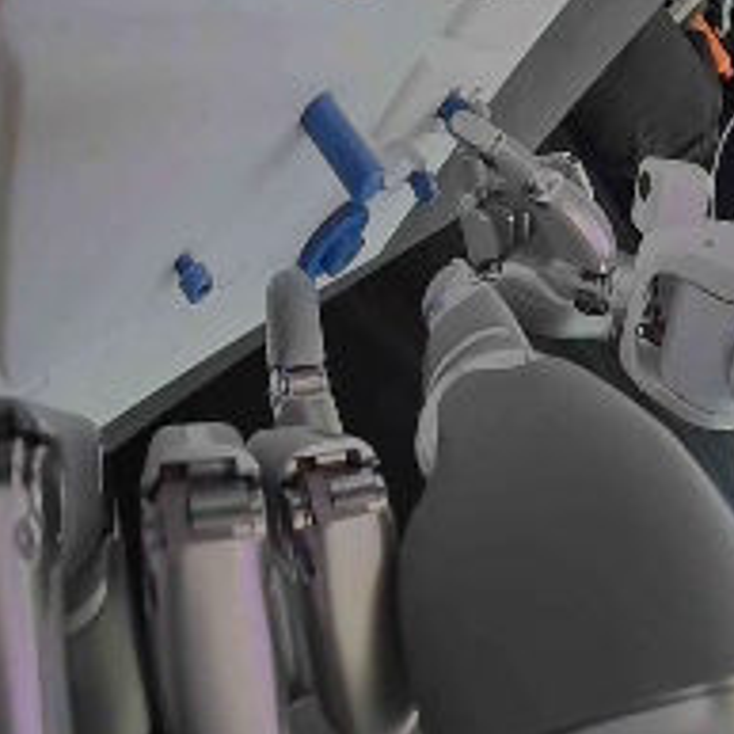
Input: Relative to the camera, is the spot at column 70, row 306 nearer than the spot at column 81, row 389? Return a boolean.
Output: True
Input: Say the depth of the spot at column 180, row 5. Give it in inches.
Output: 4.9 inches.
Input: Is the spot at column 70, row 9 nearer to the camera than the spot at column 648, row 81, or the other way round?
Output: The spot at column 70, row 9.
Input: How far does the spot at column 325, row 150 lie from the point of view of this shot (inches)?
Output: 7.5 inches.
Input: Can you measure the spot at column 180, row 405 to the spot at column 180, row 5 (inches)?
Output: 11.8 inches.
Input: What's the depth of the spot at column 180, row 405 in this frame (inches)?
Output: 15.4 inches.
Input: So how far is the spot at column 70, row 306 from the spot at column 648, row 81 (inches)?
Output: 64.5 inches.
